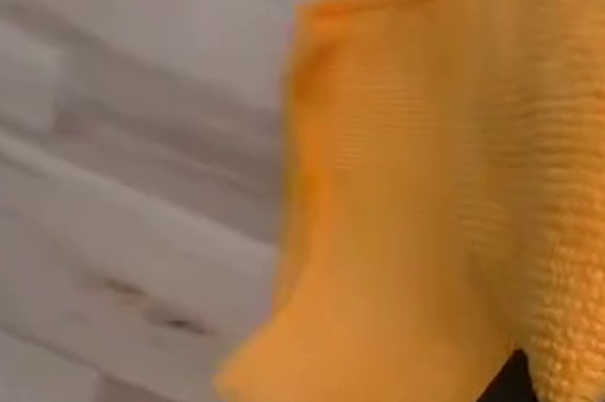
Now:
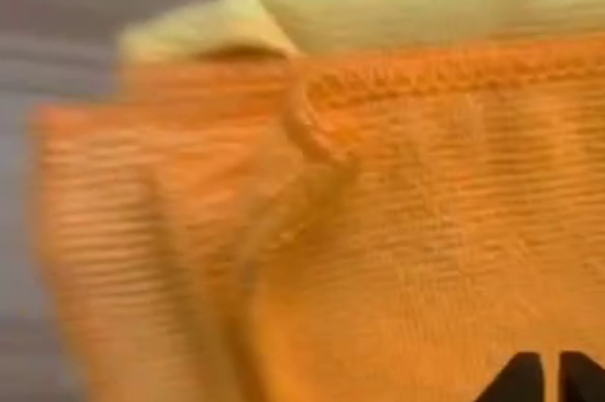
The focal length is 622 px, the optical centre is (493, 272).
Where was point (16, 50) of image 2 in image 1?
out of view
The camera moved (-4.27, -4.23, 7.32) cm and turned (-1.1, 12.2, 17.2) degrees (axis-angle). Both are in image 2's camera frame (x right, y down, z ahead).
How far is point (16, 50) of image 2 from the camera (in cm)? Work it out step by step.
Same point in image 1: out of view, so can't triangulate
Depth by eye: about 13.0 cm
